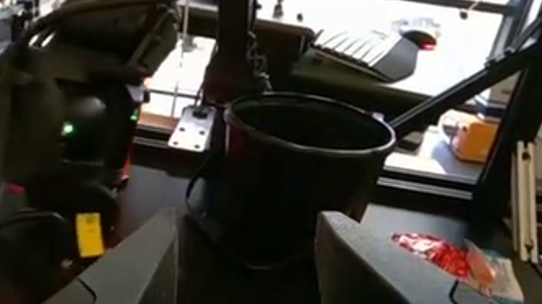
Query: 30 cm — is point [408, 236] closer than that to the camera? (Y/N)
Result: N
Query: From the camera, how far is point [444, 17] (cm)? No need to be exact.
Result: 336 cm
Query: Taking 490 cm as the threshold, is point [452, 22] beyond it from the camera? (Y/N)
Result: N
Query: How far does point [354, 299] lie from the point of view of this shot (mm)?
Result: 83 mm
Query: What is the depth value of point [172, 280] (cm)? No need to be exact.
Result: 10 cm
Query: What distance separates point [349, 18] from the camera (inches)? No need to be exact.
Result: 134 in
